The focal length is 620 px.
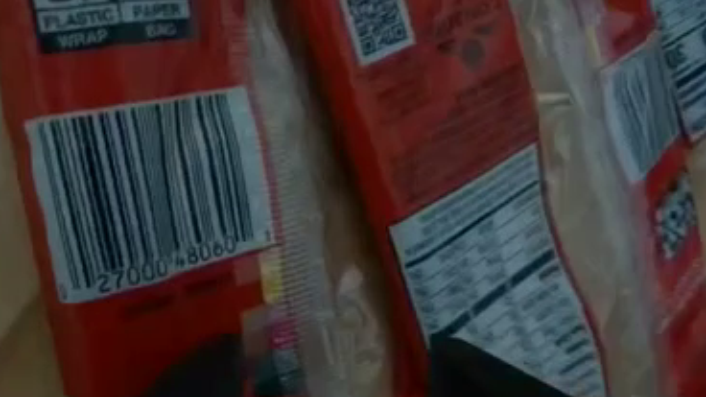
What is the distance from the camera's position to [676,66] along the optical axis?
188 mm

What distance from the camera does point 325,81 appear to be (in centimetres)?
10.8

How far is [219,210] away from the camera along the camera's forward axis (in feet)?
0.32

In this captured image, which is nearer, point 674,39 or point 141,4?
point 141,4

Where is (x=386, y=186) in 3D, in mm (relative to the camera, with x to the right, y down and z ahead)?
(6, -2, 113)

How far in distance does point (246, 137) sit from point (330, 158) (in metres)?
0.02

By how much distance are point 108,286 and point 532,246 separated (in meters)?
0.09

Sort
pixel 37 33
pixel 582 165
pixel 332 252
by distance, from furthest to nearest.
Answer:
1. pixel 582 165
2. pixel 332 252
3. pixel 37 33

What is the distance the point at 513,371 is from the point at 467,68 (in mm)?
60

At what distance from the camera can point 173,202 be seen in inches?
3.70

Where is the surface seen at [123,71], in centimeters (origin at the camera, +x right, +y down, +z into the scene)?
(-3.4, -1.9, 9.0)

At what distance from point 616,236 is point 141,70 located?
114 mm

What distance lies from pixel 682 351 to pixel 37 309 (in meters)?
0.16

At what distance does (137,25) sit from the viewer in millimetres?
91

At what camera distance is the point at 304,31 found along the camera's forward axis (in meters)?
0.11

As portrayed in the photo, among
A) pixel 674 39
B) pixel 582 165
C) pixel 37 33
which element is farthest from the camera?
pixel 674 39

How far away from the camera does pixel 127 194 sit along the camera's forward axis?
9.0cm

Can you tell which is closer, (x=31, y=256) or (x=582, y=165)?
(x=31, y=256)

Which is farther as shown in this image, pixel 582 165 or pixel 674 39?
pixel 674 39

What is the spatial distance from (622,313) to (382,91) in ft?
0.28

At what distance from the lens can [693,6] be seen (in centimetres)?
18.8

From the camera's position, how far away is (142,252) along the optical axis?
91 millimetres

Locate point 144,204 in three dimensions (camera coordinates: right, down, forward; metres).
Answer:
(-0.031, 0.001, 0.091)
